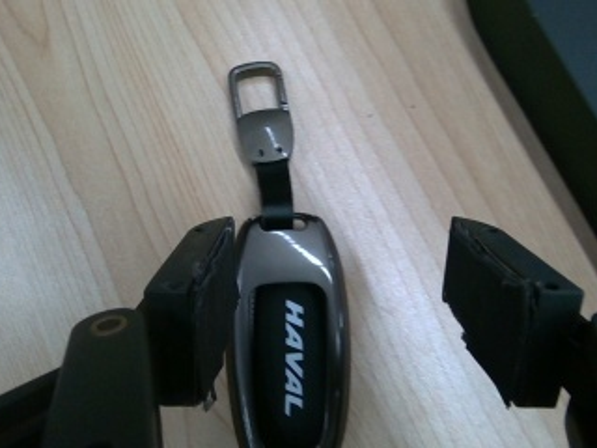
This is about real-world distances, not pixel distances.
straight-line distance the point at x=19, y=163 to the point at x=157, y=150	2.0 inches.
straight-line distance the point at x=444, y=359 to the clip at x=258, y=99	4.8 inches.
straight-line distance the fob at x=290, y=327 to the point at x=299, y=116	3.2 inches.
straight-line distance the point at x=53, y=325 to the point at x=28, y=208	1.7 inches.
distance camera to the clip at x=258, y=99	6.3 inches.
